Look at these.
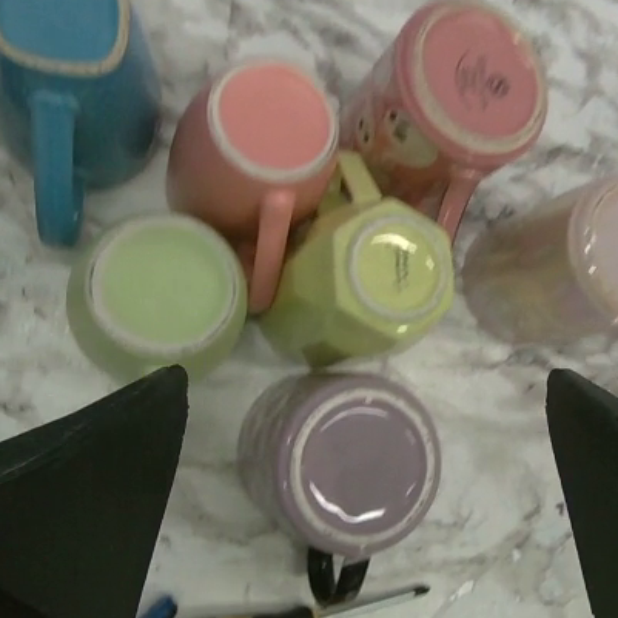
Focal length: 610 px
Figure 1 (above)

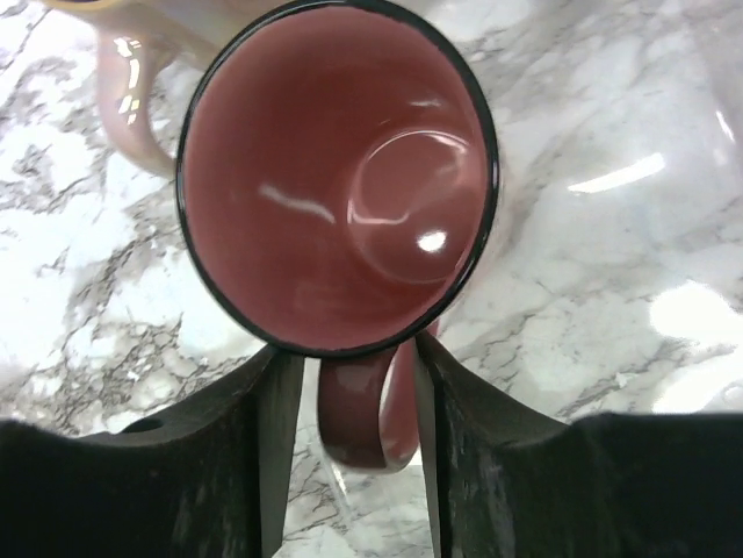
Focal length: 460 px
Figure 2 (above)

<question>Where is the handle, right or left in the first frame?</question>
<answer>left</answer>
